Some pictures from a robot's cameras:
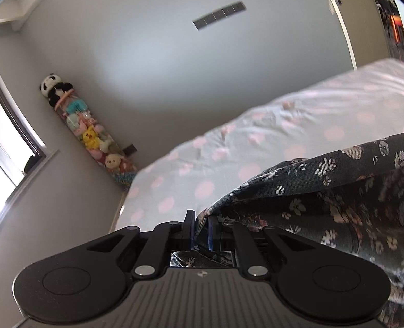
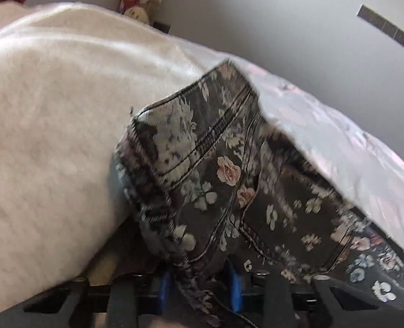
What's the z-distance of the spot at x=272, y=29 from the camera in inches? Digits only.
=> 57.3
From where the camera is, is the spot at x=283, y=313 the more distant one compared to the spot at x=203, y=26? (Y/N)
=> N
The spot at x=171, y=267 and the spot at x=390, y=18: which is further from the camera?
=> spot at x=390, y=18
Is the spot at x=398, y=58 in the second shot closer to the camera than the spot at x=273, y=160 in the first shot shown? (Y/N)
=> N
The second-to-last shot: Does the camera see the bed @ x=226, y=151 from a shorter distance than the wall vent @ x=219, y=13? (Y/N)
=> Y
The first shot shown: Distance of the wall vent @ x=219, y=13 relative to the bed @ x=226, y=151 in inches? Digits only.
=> 46.6
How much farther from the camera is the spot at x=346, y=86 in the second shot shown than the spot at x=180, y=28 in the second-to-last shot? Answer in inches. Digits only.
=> 8.0
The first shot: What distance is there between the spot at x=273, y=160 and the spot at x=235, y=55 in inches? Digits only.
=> 44.7
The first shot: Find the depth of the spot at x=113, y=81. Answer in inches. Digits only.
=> 55.0
